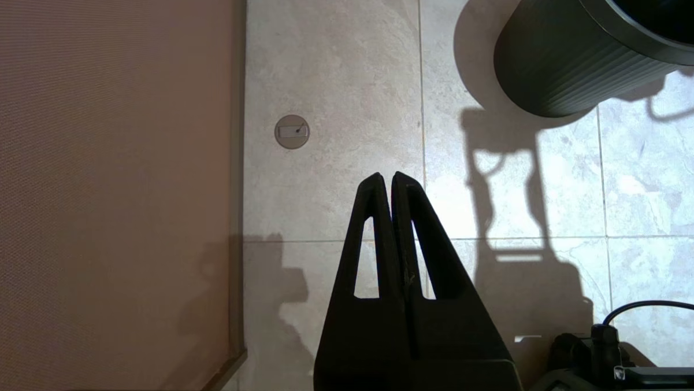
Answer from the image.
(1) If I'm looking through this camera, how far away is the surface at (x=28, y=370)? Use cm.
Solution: 22.3 cm.
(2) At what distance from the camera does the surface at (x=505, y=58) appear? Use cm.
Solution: 60.5 cm.
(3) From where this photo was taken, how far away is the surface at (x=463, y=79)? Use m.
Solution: 0.649 m.
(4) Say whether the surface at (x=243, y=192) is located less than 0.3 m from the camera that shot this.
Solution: Nope.
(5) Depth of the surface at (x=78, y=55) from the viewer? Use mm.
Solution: 275 mm.
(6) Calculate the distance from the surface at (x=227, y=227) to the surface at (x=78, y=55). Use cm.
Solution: 32.9 cm.
